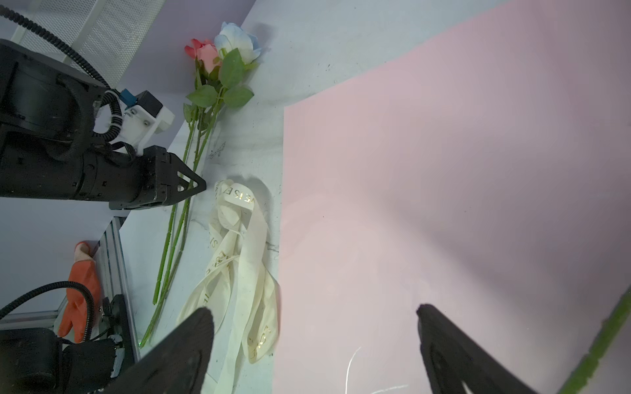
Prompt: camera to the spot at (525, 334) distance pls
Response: That's 137 mm.

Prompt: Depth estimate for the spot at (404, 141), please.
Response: The depth is 211 mm.

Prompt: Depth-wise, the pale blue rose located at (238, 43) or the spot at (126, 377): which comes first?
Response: The spot at (126, 377), I think.

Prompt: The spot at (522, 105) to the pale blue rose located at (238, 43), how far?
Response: 351 mm or so.

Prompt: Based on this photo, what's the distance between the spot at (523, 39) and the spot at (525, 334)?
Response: Somewhere around 209 mm.

